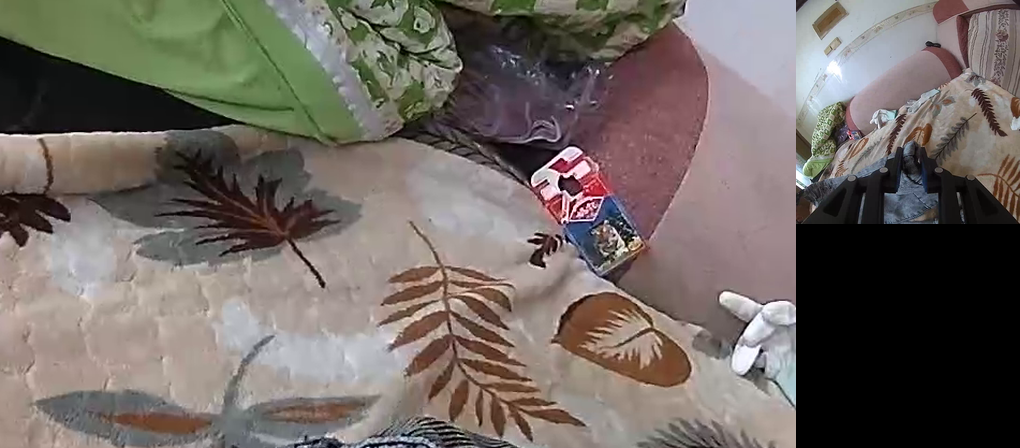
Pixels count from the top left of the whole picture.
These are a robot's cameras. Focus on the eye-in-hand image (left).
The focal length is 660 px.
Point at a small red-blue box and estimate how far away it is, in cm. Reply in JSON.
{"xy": [585, 210], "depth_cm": 59.3}
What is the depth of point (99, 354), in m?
0.28
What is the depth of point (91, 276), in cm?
30.6
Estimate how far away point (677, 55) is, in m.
0.64
